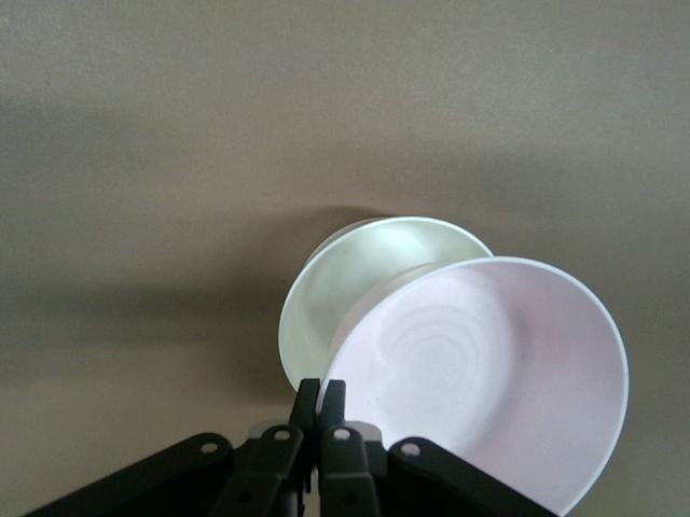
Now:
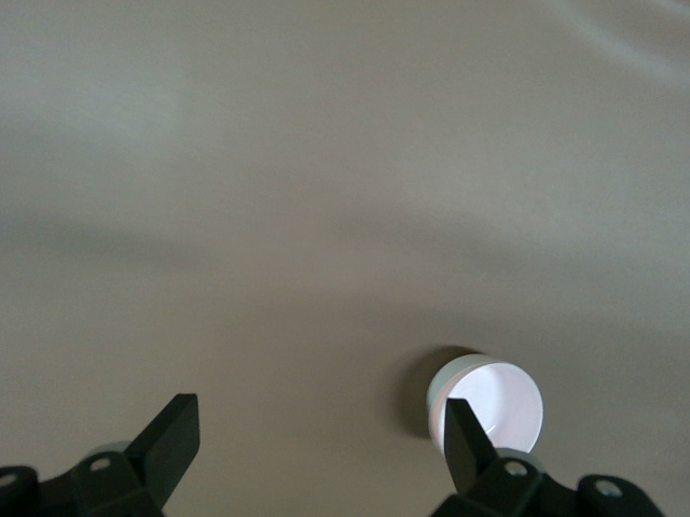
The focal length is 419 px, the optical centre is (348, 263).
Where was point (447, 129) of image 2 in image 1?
out of view
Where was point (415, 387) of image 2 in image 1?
[272, 284]
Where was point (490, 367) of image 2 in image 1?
[407, 220]
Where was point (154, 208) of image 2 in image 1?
out of view
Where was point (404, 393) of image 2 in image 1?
[253, 299]
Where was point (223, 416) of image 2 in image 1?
out of view
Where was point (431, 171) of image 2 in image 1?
out of view
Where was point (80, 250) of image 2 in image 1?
out of view
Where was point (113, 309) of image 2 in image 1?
out of view
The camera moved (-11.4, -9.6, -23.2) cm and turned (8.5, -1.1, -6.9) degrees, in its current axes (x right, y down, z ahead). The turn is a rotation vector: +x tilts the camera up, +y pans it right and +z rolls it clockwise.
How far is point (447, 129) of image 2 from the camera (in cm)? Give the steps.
Same point in image 1: out of view, so can't triangulate
Estimated depth ≈ 41.1 cm
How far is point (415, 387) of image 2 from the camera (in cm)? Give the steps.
Same point in image 1: (272, 284)
Lens distortion: small
With the camera's turn undone = (272, 284) rotated by (-8.5, 1.1, 6.9) degrees = (273, 338)
Disparity in x = 273 - 415 = -142 px
Pixels from centre = 273 - 348 = -75 px
Depth = (focal length · move right - pixels from centre · move ahead) / disparity = (419 · (-11.4) - (-75) · (-23.2)) / (-142) = (-4776.6 - 1740) / (-142) = -6516.6 / (-142) = 45.9 cm
